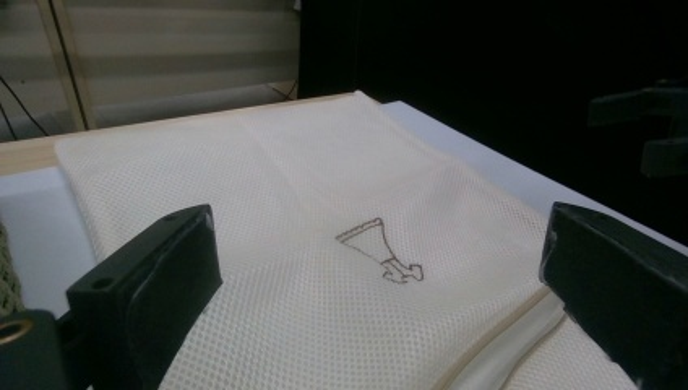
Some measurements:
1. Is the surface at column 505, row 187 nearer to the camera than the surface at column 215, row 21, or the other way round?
surface at column 505, row 187
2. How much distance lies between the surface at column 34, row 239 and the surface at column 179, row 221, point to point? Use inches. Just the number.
10.2
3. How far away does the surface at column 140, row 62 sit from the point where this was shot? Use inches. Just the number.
53.0
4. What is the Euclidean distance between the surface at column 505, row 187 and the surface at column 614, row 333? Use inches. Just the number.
14.4
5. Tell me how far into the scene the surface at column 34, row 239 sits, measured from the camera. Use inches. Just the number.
10.0
